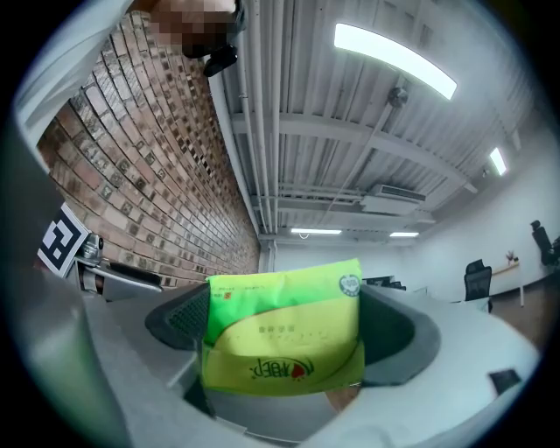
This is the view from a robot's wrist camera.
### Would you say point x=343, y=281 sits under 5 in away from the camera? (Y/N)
Y

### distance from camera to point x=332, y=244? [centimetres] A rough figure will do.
It's roughly 398 cm from the lens.

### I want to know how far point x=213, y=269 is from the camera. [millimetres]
Maybe 1149 mm.

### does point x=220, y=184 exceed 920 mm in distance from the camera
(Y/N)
Y

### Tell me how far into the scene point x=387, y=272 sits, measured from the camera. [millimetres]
3948 mm.

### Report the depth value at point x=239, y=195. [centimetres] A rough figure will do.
Maybe 185 cm.

